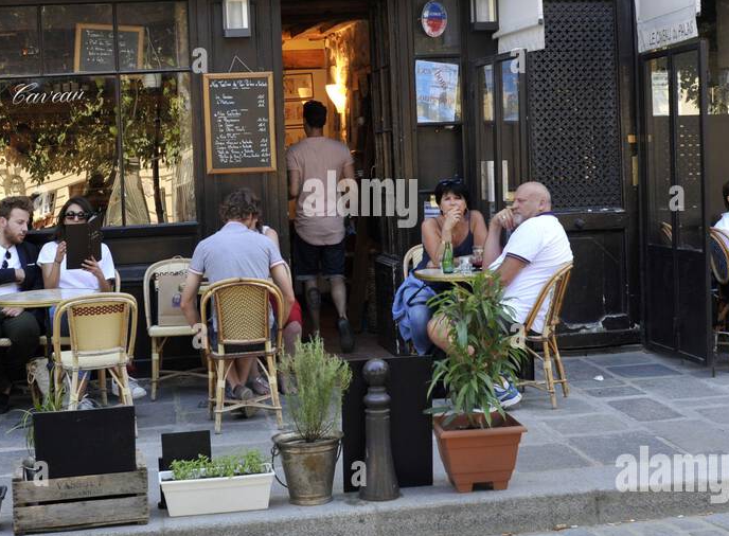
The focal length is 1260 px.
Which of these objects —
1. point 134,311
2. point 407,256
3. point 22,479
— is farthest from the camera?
point 407,256

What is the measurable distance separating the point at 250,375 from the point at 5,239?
6.57ft

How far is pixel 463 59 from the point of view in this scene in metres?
10.1

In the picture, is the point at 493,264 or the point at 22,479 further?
the point at 493,264

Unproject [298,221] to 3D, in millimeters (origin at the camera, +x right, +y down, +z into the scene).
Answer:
(-554, -386, 10501)

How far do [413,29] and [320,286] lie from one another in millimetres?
2303

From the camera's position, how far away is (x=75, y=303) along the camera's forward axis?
7.79m

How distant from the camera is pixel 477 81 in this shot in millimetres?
9935

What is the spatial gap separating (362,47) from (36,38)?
121 inches

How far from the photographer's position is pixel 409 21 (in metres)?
10.0

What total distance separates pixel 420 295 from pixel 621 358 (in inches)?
91.0

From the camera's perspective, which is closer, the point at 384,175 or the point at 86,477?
the point at 86,477

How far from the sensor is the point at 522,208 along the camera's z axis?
821cm

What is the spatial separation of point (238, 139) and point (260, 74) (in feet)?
1.74

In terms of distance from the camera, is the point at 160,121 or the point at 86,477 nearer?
the point at 86,477

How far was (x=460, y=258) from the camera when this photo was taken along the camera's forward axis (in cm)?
893

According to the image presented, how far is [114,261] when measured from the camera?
9728 millimetres

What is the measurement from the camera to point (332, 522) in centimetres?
597

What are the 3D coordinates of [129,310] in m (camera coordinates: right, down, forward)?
(-1.50, 0.27, 8.00)

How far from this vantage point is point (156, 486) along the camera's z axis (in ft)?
21.8

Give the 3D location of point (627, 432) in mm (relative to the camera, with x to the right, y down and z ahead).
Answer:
(1568, 981, 7497)

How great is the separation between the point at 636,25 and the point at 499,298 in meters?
4.64

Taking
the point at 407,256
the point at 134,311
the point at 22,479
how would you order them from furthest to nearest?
the point at 407,256
the point at 134,311
the point at 22,479
